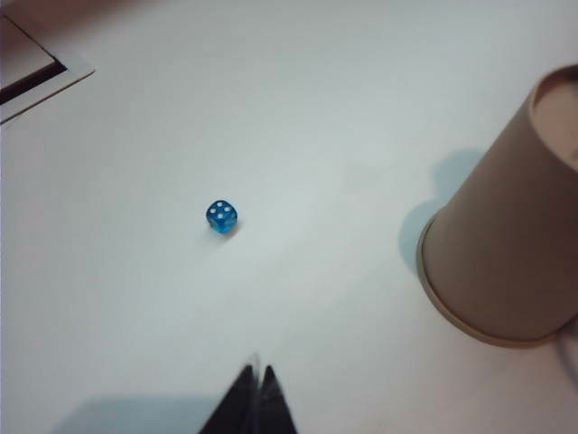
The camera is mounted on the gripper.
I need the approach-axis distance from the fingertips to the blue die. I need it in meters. 0.110 meters
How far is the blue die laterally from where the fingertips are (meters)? left 0.028 meters
